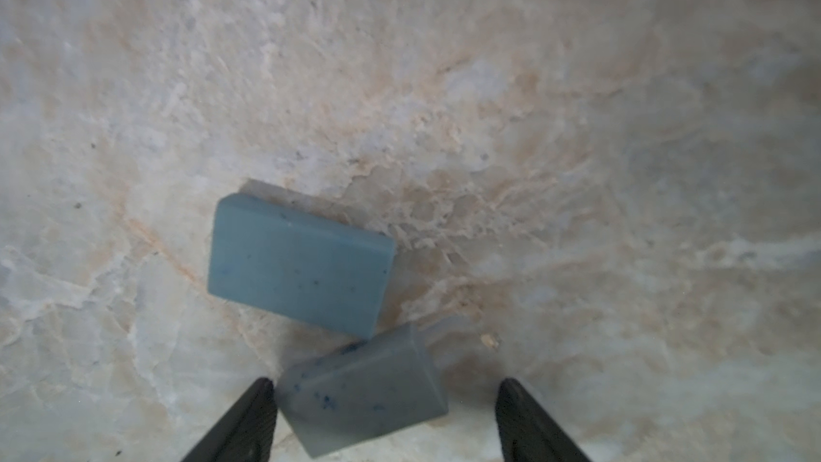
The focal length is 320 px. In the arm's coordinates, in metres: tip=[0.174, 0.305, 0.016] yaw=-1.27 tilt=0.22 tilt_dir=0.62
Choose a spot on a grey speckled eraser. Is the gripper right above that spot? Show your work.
Grey speckled eraser: at (363, 399)
Going straight down, the gripper lands at: (390, 397)
Gap right in the image ≈ -0.008 m
Gap up in the image ≈ 0.002 m
Image right, in the arm's axes = (cos(yaw), sin(yaw)) = (cos(-1.27), sin(-1.27)) = (0.296, -0.955)
Image up, in the arm's axes = (-sin(yaw), cos(yaw)) = (0.955, 0.296)
Move = gap right × image right + gap up × image up = -0.008 × (0.296, -0.955) + 0.002 × (0.955, 0.296) = (0.000, 0.008) m
Target = tip + move = (0.174, 0.305) + (0.000, 0.008) = (0.174, 0.313) m
Distance to move = √(0.000² + 0.008²) = 0.008 m
Lined up (within 0.02 m)? 0.008 < 0.02, so yes
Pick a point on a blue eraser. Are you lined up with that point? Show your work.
Blue eraser: at (296, 264)
Going straight down, the gripper lands at: (390, 397)
Gap right in the image ≈ -0.023 m
Gap up in the image ≈ 0.041 m
Image right, in the arm's axes = (cos(yaw), sin(yaw)) = (cos(-1.27), sin(-1.27)) = (0.296, -0.955)
Image up, in the arm's axes = (-sin(yaw), cos(yaw)) = (0.955, 0.296)
Move = gap right × image right + gap up × image up = -0.023 × (0.296, -0.955) + 0.041 × (0.955, 0.296) = (0.032, 0.034) m
Target = tip + move = (0.174, 0.305) + (0.032, 0.034) = (0.206, 0.339) m
Distance to move = √(0.032² + 0.034²) = 0.047 m
Lined up (within 0.02 m)? 0.047 ≥ 0.02, so no
